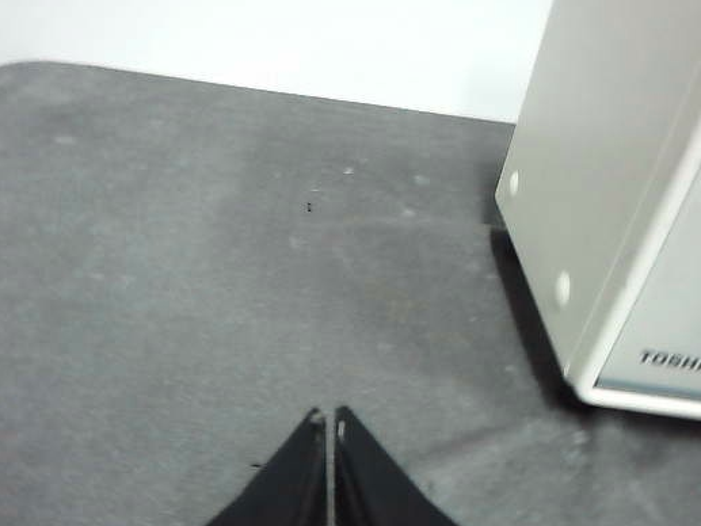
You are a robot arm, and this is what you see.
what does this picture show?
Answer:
a robot gripper points out over a scuffed dark grey surface, with part of a boxy, light-coloured toshiba appliance at one side and a white background behind.
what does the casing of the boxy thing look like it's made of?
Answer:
painted metal or plastic
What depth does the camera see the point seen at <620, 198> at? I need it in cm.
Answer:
approx. 26.0 centimetres
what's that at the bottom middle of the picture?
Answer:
dark gripper fingers
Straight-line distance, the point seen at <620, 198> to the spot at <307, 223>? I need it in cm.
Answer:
approx. 23.2 centimetres
